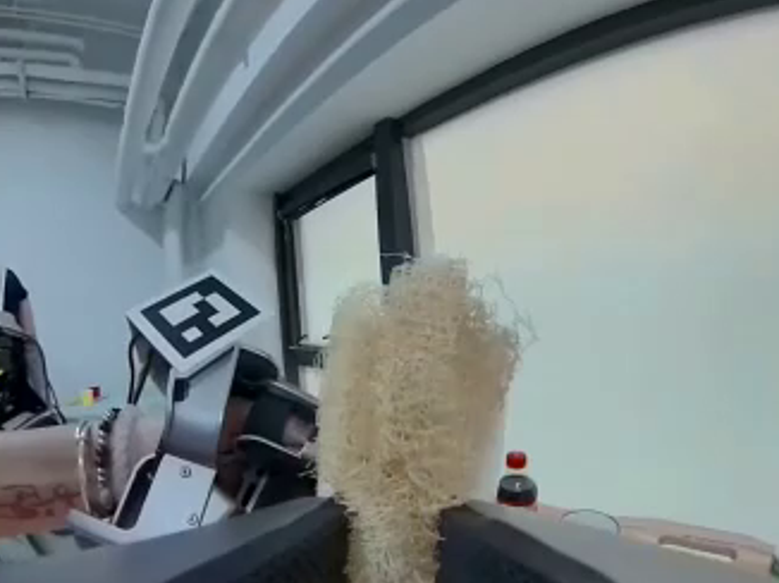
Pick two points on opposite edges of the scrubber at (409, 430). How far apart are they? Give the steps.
True size ~ 5.5 cm
Edge pixels: (319, 410), (494, 450)
Size in the image = sqrt((494 - 319)**2 + (450 - 410)**2) = 180 px
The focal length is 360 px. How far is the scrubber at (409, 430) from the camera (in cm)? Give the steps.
Distance = focal length * true size / size in the image = 360 * 5.5 / 180 = 11.0 cm
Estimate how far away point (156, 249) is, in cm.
215.6
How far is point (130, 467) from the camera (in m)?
0.161
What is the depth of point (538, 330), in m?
0.961
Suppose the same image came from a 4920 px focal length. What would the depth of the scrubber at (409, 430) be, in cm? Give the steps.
Distance = focal length * true size / size in the image = 4920 * 5.5 / 180 = 150.3 cm
